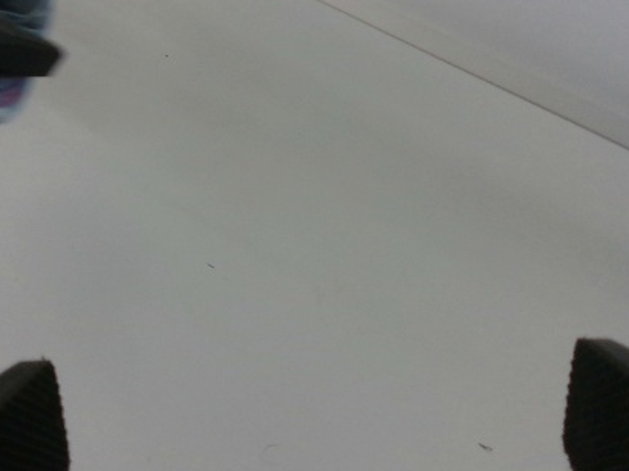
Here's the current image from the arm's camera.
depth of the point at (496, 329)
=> It's about 0.541 m away.
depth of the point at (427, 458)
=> It's about 0.485 m away.
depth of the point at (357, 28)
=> It's about 0.689 m away.
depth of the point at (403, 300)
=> It's about 0.544 m away.
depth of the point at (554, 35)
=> It's about 0.665 m away.
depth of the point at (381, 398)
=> It's about 0.502 m away.
